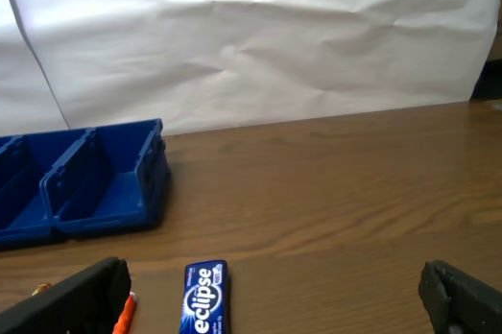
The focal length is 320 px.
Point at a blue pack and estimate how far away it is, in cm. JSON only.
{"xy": [205, 318], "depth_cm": 24.7}
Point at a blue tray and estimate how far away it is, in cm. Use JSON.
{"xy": [73, 181], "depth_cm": 37.0}
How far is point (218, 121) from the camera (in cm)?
60.6
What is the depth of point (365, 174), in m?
0.450
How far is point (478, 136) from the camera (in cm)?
52.5
